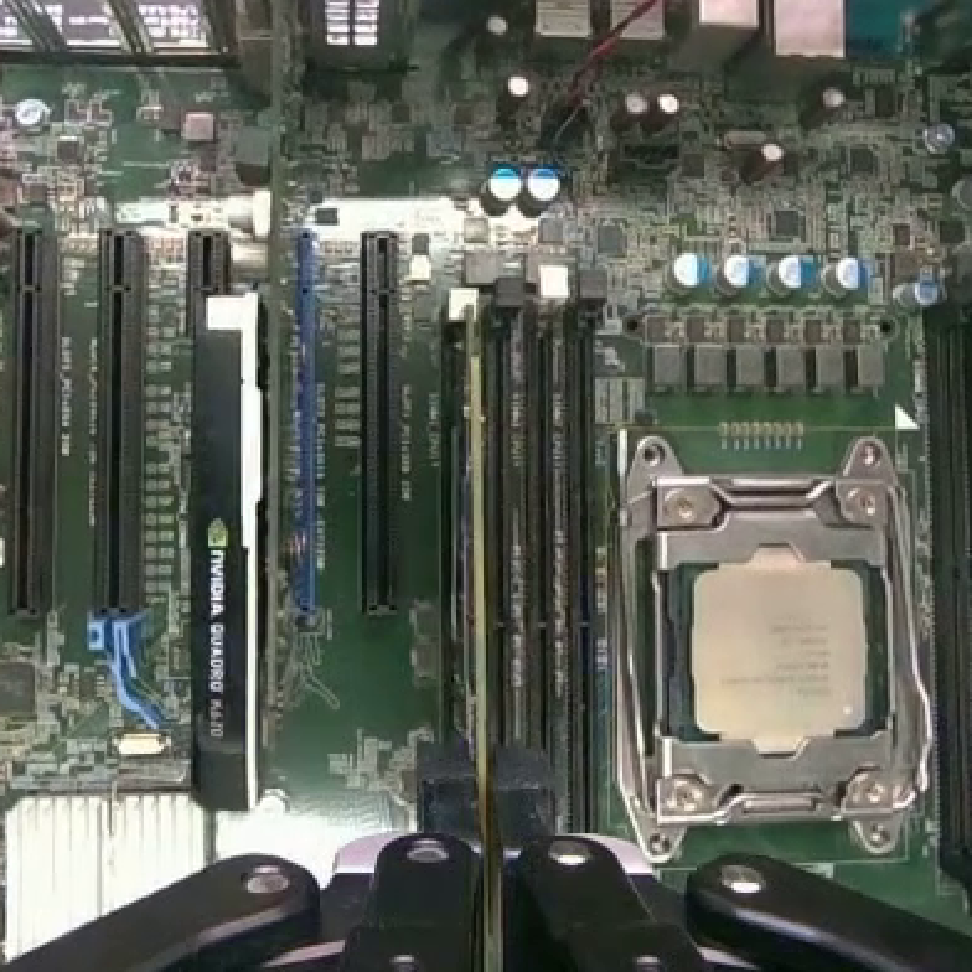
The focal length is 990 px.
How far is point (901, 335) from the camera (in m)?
0.249
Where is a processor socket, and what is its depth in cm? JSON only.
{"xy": [772, 653], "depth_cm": 23.5}
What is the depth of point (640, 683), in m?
0.236
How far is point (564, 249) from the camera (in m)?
0.244
